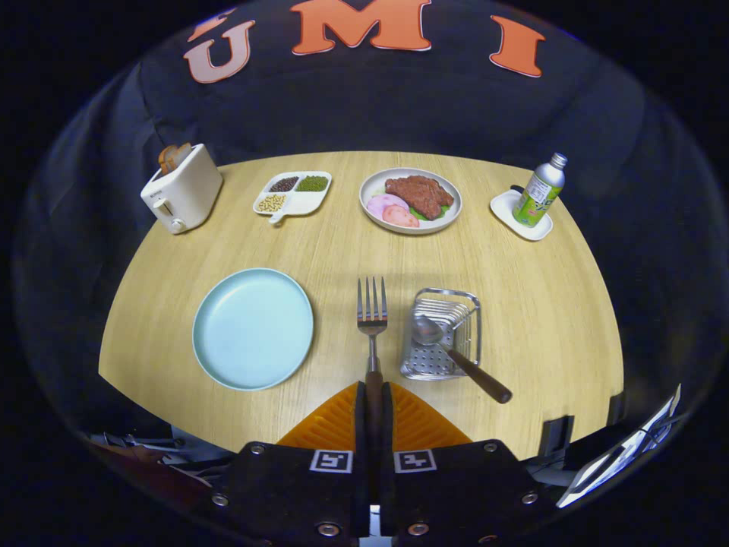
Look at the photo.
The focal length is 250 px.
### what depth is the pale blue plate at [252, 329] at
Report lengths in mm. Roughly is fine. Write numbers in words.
three hundred thirty-four millimetres

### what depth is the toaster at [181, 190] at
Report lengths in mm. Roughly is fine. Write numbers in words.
three hundred eighty millimetres

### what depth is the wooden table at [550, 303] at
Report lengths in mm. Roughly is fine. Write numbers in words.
three hundred twenty-three millimetres

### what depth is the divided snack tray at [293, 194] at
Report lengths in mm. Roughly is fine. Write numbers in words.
four hundred eighty-one millimetres

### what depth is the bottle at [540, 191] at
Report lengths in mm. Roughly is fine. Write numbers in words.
three hundred twenty-nine millimetres

